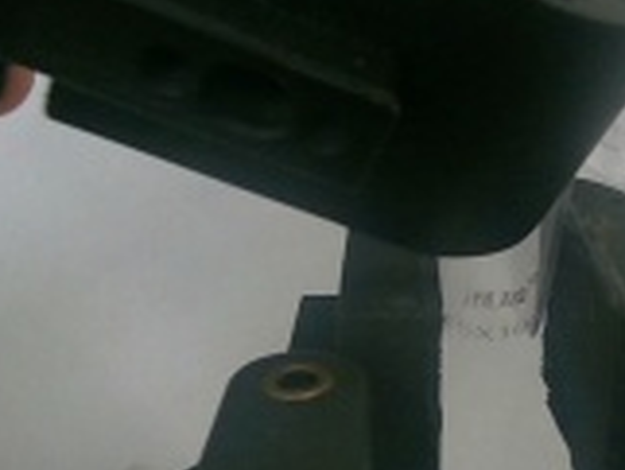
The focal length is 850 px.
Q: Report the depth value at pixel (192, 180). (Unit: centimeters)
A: about 27.6 cm
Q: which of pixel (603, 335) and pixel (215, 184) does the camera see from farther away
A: pixel (215, 184)
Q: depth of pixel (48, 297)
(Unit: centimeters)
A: about 24.8 cm
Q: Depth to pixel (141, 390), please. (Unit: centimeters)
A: about 22.3 cm
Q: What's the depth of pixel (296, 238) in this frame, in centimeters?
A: about 25.4 cm
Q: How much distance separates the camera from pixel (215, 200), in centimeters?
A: about 26.9 cm
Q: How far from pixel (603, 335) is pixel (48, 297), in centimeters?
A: about 19.8 cm
